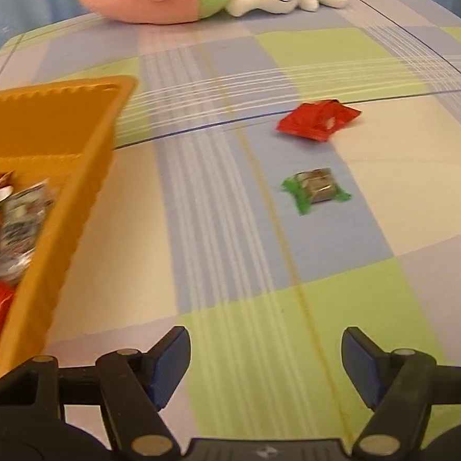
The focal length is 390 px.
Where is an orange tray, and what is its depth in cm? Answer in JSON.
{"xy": [55, 132], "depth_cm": 30.5}
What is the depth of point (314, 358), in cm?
21.6
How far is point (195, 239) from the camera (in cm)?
26.7
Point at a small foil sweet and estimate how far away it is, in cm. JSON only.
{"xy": [315, 186], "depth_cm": 27.7}
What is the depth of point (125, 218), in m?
0.278
